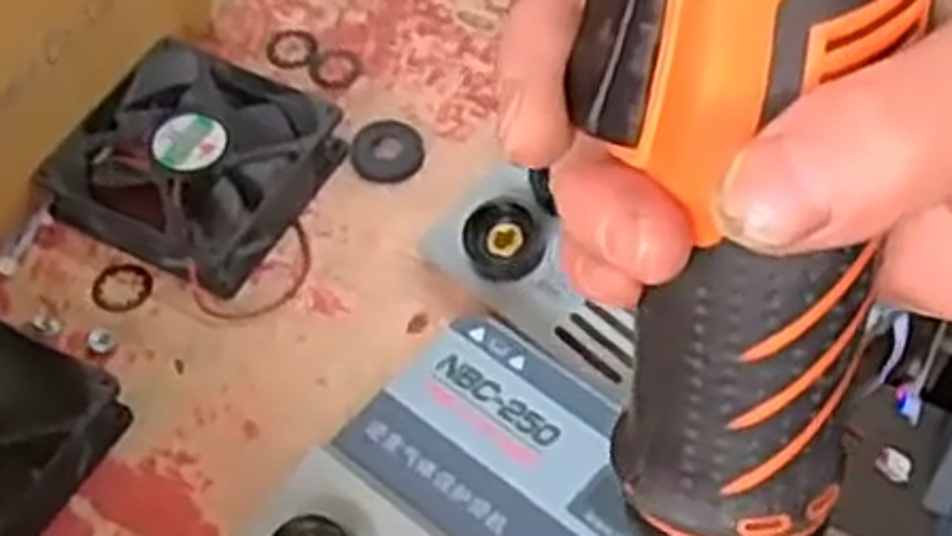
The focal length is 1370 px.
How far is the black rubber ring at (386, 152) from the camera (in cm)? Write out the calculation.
Edges: (347, 152), (426, 152)
Physical size ≈ 3.3 cm
Apparent size = 426 - 347 = 79 px
Depth = focal length * physical size / apparent size = 1370 * 3.3 / 79 = 57.2 cm
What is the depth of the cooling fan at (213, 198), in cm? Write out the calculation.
Edges: (89, 115), (298, 219)
Physical size ≈ 9.6 cm
Apparent size = sqrt((298 - 89)^2 + (219 - 115)^2) = 233 px
Depth = focal length * physical size / apparent size = 1370 * 9.6 / 233 = 56.4 cm
